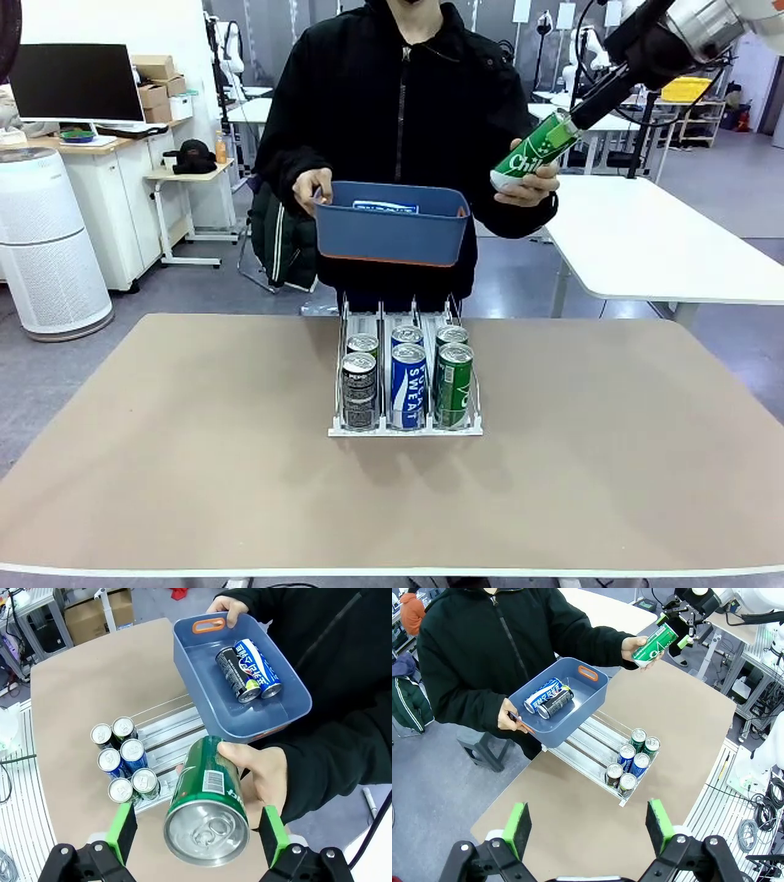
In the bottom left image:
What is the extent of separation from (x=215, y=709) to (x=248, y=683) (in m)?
0.085

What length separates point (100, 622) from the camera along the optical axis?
1.713 meters

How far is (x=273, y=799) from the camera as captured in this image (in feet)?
0.794

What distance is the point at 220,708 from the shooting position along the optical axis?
0.465m

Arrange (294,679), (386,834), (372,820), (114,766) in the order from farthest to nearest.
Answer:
1. (372,820)
2. (386,834)
3. (114,766)
4. (294,679)

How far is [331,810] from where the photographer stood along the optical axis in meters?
1.517

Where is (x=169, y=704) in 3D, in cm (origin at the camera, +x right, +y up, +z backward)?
(-8.1, 9.4, -70.3)

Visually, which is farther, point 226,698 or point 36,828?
point 36,828

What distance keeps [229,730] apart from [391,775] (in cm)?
32.5

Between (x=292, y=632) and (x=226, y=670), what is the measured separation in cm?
19.1

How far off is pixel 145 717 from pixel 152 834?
0.333 meters

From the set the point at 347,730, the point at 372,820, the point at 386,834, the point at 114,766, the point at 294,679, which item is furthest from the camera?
the point at 372,820

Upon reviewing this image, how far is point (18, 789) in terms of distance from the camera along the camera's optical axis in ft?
2.225

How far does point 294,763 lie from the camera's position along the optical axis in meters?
0.257

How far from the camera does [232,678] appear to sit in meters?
0.450

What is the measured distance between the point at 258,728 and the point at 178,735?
0.270 metres

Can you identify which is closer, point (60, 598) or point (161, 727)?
point (161, 727)

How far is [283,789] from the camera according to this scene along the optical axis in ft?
0.819

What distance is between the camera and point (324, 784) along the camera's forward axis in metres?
0.275

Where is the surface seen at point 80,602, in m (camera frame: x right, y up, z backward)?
(-0.999, 1.179, -1.646)

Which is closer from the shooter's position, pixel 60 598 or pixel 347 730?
pixel 347 730

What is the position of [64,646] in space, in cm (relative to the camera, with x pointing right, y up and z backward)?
(-111.6, 77.2, -168.4)

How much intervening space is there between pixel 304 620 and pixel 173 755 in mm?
471
